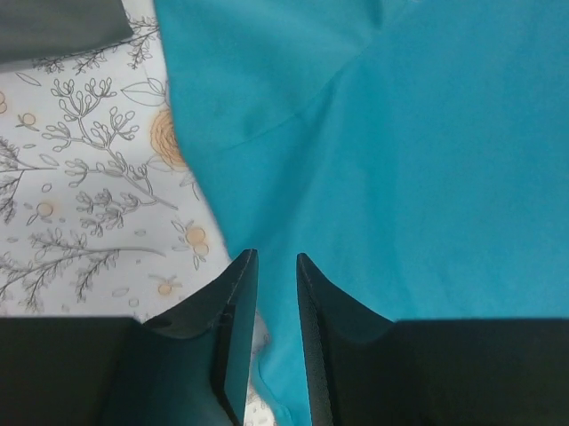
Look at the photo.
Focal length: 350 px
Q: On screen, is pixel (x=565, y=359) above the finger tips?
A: No.
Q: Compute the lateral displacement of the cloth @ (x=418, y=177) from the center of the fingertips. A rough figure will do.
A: Best guess: 0.10 m right.
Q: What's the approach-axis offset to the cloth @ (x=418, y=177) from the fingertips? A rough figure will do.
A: Around 0.10 m forward.
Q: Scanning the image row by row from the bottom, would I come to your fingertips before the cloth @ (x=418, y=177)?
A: Yes.
